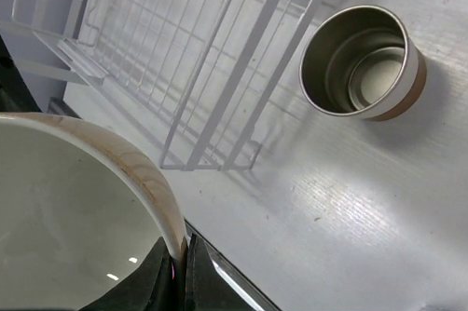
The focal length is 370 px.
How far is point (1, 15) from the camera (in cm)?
60.9
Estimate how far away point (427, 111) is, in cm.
30.1
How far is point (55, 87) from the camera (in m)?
0.741
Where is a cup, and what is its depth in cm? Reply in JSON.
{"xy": [362, 70], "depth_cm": 33.2}
